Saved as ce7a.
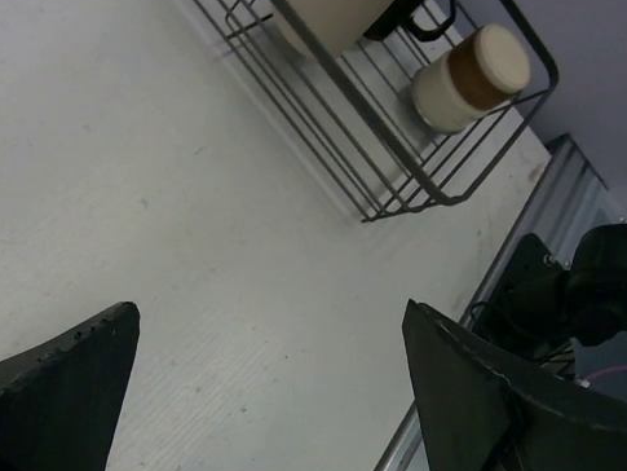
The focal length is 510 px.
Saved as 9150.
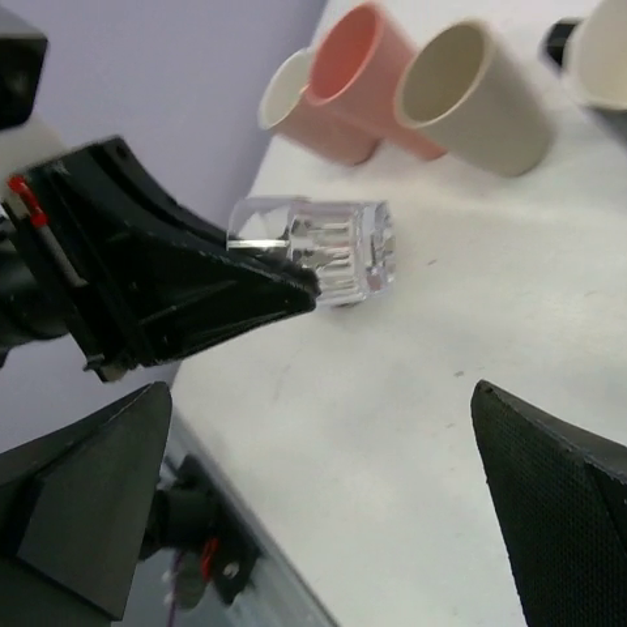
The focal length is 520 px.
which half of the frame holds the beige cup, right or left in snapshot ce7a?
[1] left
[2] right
[2]
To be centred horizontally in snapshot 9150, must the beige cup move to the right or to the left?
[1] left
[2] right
[1]
